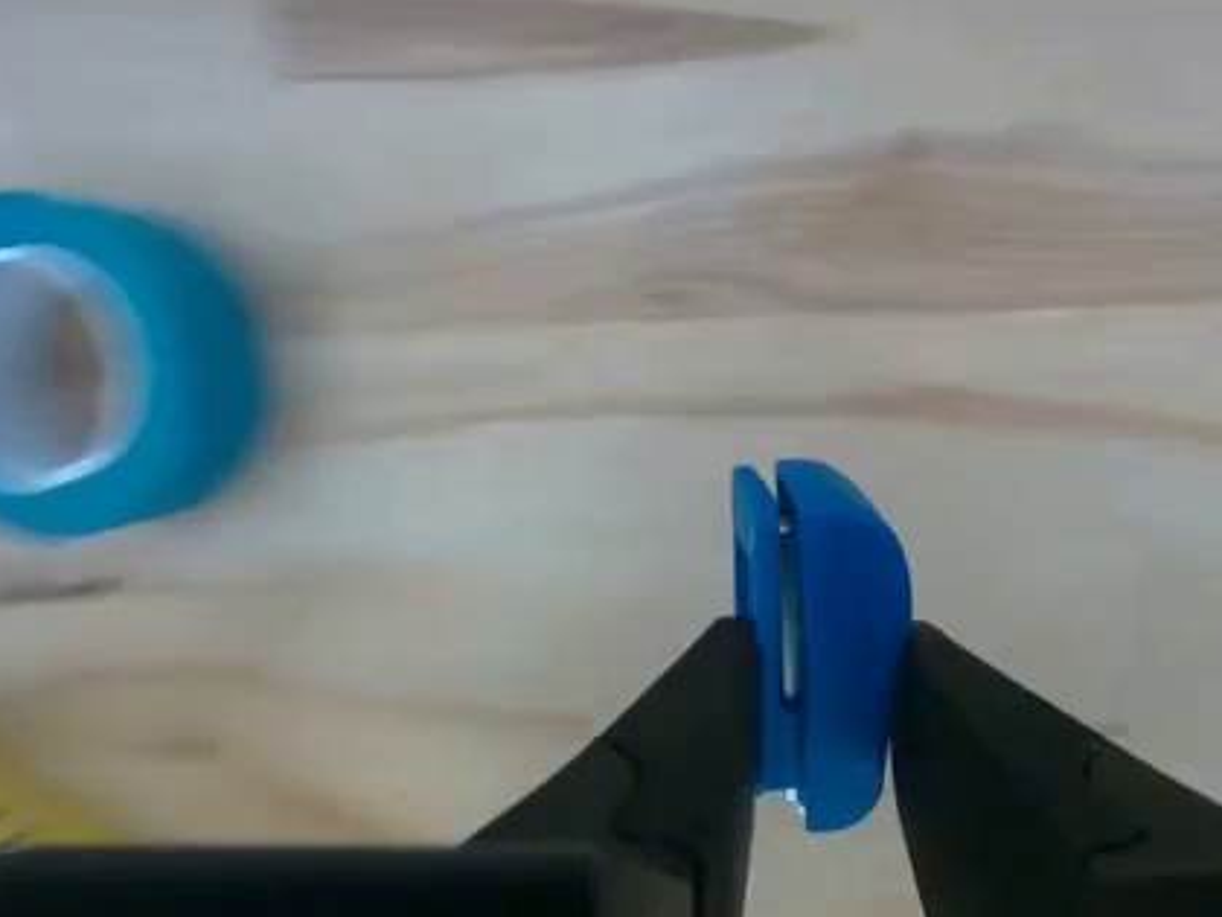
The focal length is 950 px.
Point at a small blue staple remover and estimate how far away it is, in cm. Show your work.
Pixel: (816, 644)
Opposite edges: (819, 465), (834, 832)
Apparent size = √((834 - 819)² + (832 - 465)²) = 367 px
Actual size ≈ 3.7 cm
Depth = focal length × actual size / apparent size = 950 × 3.7 / 367 = 9.6 cm
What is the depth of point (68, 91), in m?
0.184
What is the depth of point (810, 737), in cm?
9.3
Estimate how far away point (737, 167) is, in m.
0.171
